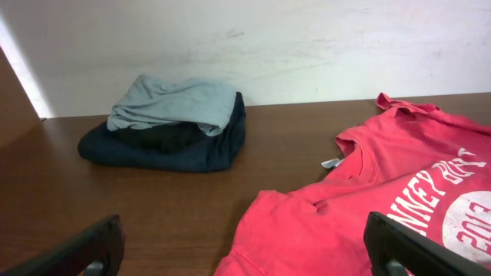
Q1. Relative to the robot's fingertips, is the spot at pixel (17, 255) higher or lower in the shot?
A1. lower

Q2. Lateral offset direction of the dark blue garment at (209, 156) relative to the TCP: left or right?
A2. left

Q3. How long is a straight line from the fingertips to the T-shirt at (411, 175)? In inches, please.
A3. about 13.2in

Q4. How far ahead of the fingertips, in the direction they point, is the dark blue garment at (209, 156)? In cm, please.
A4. about 27.3cm

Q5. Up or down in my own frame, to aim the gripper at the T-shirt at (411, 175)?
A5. down

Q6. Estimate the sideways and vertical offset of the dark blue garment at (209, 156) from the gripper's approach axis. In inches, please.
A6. 2.3in left, then 5.1in down

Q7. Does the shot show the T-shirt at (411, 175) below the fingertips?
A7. no

